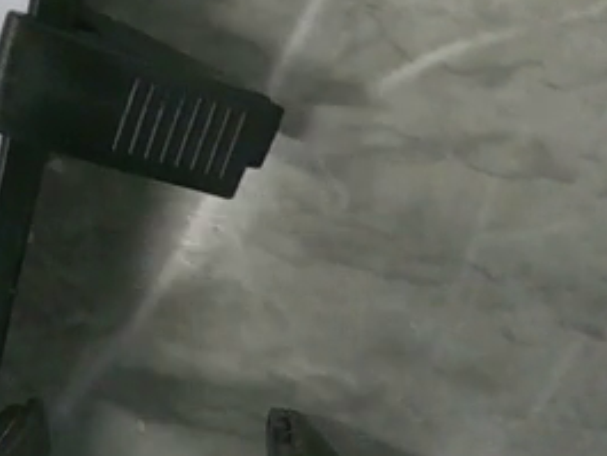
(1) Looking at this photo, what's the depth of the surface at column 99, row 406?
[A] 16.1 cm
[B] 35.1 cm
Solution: A
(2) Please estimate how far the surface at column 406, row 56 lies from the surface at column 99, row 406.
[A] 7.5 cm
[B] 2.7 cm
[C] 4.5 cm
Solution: A
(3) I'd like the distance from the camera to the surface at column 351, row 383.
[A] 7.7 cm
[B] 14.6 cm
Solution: B
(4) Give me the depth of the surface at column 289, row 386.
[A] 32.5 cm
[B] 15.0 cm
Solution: B
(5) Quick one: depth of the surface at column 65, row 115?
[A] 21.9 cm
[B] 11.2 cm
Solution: B
